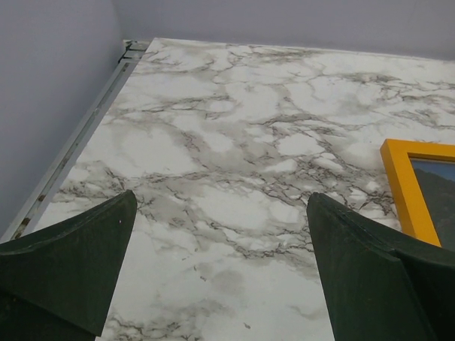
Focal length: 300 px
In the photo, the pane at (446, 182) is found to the right of the gripper.
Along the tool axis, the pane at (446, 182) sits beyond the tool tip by 111 millimeters.
